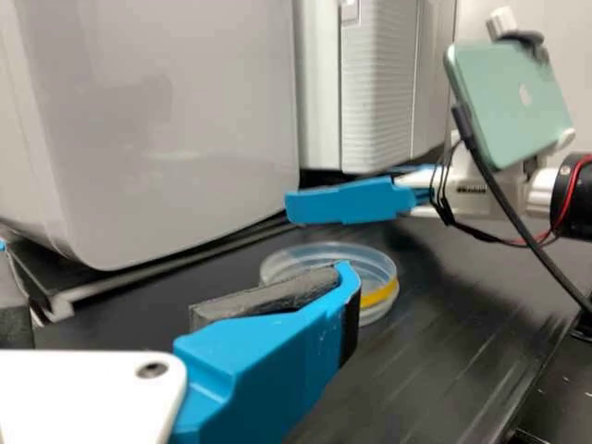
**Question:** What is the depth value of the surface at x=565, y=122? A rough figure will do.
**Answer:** 32 cm.

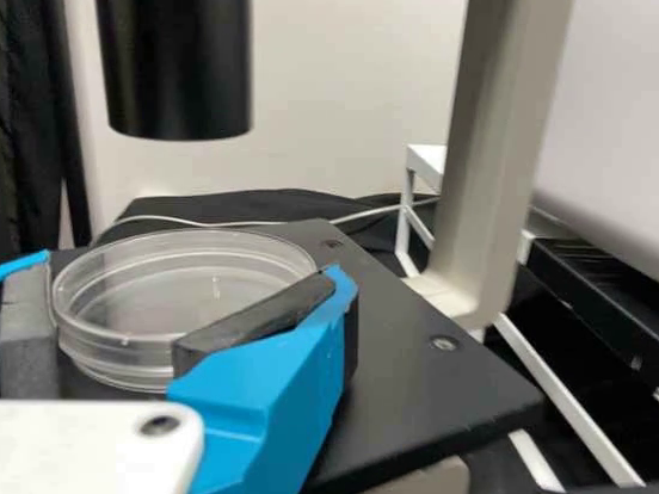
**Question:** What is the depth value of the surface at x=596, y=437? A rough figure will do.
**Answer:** 31 cm.

